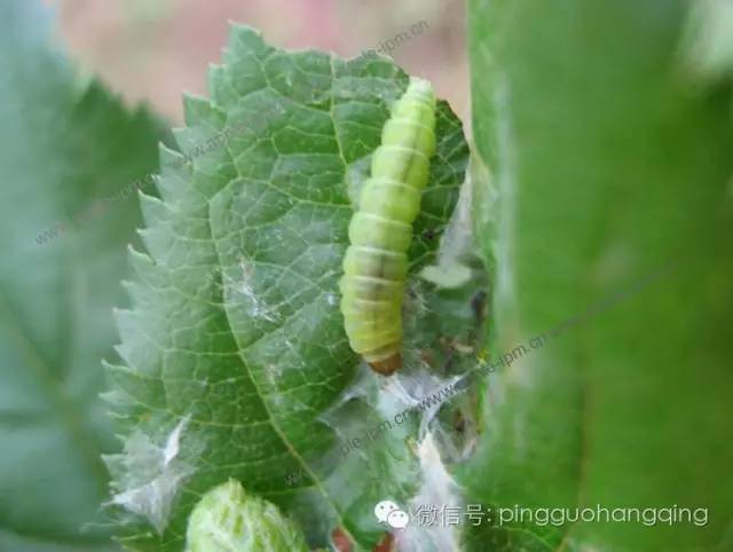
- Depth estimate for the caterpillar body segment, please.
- Its depth is about 9.1 cm.
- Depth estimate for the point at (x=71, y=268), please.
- Its depth is about 11.2 cm.
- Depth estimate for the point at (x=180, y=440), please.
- Its depth is about 9.6 cm.
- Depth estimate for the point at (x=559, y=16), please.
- Its depth is about 6.2 cm.
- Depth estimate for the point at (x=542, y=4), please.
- Its depth is about 6.2 cm.
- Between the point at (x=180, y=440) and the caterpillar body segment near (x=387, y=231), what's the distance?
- About 1.9 cm apart.
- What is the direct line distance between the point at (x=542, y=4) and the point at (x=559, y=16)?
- I get 0.1 cm.
